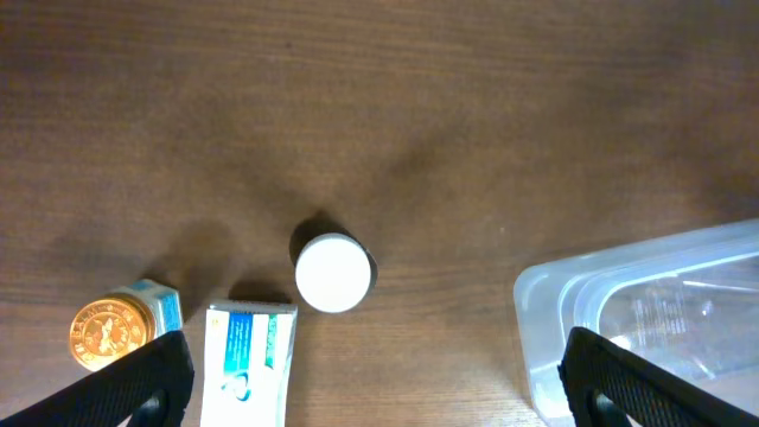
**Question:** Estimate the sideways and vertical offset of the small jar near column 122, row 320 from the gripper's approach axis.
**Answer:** 0.133 m to the left / 0.064 m down

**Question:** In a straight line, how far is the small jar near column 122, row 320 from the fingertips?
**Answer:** 0.169 m

